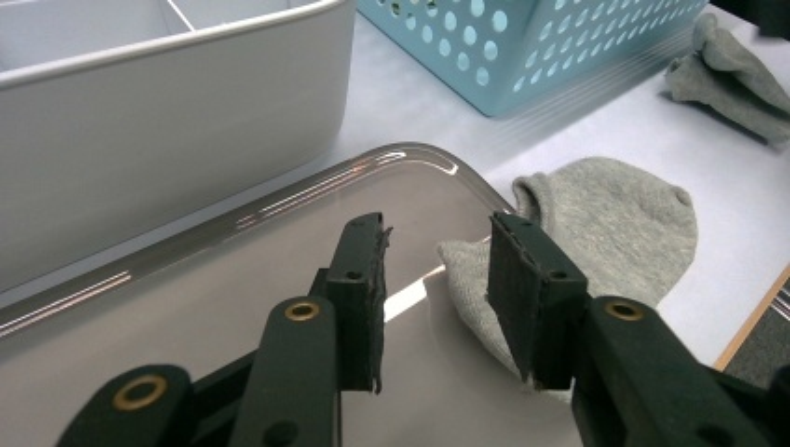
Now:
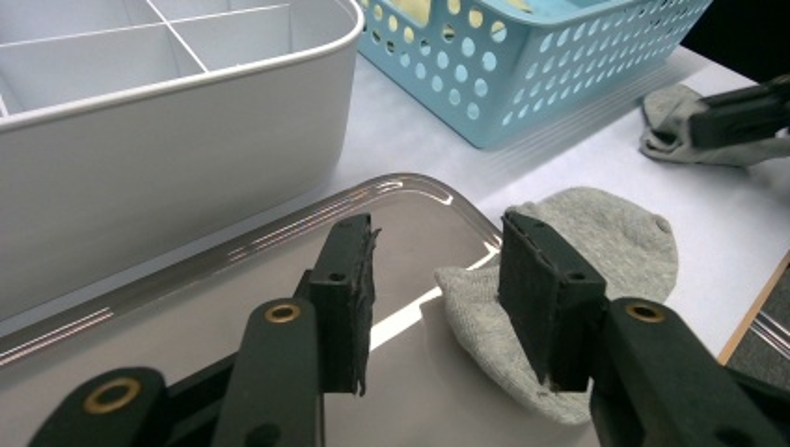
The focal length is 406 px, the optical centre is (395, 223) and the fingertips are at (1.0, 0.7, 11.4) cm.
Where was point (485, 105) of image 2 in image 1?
[495, 70]
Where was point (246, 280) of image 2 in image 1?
[257, 248]
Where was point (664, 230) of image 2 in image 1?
[683, 202]
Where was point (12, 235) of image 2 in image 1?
[12, 199]
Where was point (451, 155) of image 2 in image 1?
[459, 124]
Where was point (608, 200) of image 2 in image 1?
[624, 170]
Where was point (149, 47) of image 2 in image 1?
[135, 3]
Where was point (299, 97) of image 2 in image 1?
[293, 60]
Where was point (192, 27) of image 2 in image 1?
out of view
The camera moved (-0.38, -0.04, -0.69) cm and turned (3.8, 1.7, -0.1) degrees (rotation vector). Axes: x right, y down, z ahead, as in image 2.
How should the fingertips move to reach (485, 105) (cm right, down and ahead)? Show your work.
In image 1: (495, 70)
Lens distortion: small
With the camera's turn undone = (495, 70) rotated by (-3.8, -1.7, 0.1) degrees = (480, 101)
Parallax in x = 480 − 485 = -5 px, too small to triangulate
Depth ≈ 22.0 cm
Right of the camera = (x − centre x) × depth / focal length = (485 − 395) × 22.0 / 406 = 4.9 cm
Down from the camera = (y − centre y) × depth / focal length = (105 − 223) × 22.0 / 406 = -6.4 cm
From the fingertips = (right, down, depth) − fingertips = (4.9, -6.4, 22.0) − (1.0, 0.7, 11.4) = (3.9, -7.1, 10.6) cm
Between the fingers? no
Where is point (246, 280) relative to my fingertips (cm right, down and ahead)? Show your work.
In image 1: (257, 248)
Lens distortion: small
With the camera's turn undone = (257, 248) rotated by (-3.8, -1.7, 0.1) degrees = (242, 275)
Parallax in y = 275 − 280 = -5 px, too small to triangulate
Depth ≈ 16.3 cm
Right of the camera = (x − centre x) × depth / focal length = (246 − 395) × 16.3 / 406 = -6.0 cm
Down from the camera = (y − centre y) × depth / focal length = (280 − 223) × 16.3 / 406 = 2.3 cm
From the fingertips = (right, down, depth) − fingertips = (-6.0, 2.3, 16.3) − (1.0, 0.7, 11.4) = (-7.0, 1.6, 4.9) cm
Between the fingers? no
